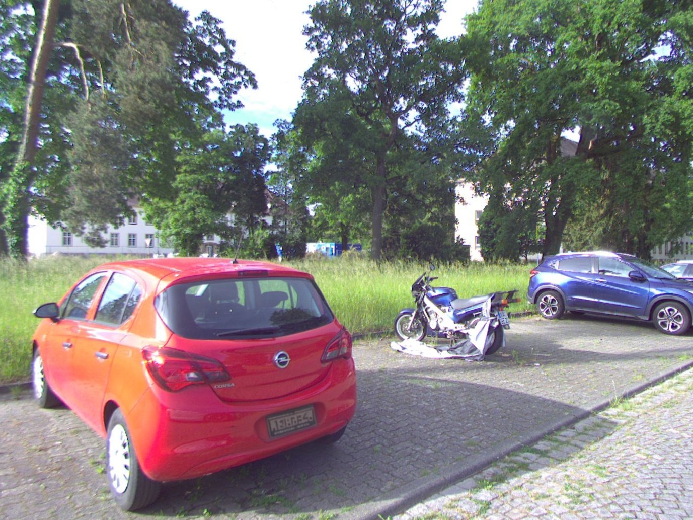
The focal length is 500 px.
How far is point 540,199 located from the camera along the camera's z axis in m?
29.0

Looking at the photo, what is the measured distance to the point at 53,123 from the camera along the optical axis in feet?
72.0

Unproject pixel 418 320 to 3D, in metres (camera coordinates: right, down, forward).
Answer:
(1.23, 0.98, 8.39)

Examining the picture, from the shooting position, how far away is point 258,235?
156ft

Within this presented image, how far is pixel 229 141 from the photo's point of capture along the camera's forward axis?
5382 centimetres

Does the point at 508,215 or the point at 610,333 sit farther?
the point at 508,215

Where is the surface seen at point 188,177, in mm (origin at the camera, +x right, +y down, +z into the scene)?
(-14820, -7461, 47904)

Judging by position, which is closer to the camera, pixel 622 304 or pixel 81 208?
pixel 622 304

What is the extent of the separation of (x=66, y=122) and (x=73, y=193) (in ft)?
8.35

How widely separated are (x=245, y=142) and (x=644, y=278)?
4688 centimetres

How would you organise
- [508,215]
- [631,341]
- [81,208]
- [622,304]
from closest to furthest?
[631,341]
[622,304]
[81,208]
[508,215]

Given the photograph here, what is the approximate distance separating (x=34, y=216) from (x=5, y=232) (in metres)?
5.70

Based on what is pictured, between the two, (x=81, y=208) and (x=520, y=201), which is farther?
(x=520, y=201)

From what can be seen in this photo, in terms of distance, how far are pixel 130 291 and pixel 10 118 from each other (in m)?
24.3

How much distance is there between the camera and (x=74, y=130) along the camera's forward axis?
1862 cm

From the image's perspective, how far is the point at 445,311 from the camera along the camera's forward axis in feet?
25.6

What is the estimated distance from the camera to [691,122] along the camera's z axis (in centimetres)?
2532

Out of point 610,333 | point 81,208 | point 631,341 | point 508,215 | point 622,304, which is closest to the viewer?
point 631,341

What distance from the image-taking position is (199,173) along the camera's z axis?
4905 cm

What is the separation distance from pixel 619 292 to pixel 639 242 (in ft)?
130

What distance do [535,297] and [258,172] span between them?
143 ft

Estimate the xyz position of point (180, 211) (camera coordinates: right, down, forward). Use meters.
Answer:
(-16.07, -4.56, 49.67)

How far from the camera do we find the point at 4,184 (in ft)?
76.0
